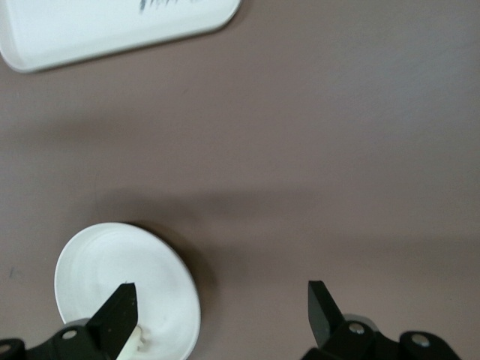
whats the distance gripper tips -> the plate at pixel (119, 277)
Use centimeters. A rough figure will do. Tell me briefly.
My estimate: 25 cm.
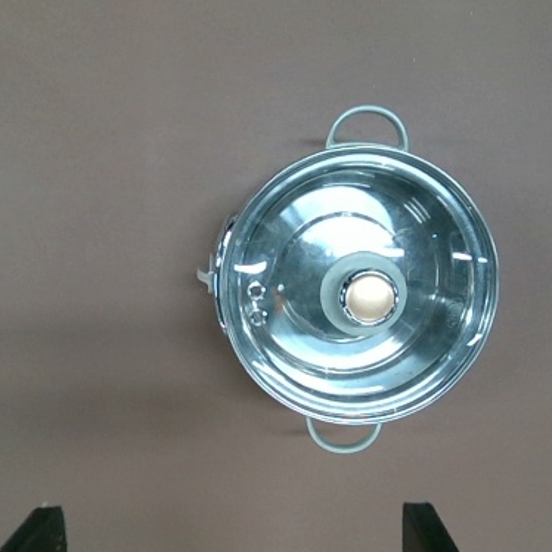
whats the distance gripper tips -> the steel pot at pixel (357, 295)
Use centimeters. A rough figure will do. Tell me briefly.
My estimate: 29 cm.
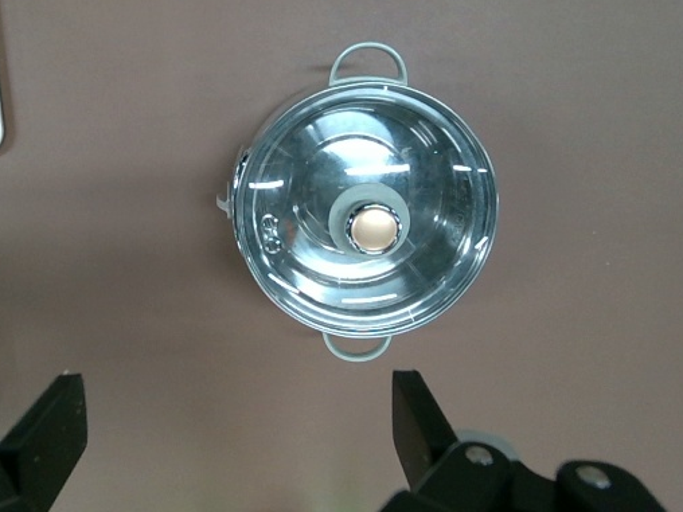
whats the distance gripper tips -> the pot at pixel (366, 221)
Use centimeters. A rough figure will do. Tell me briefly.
My estimate: 28 cm.
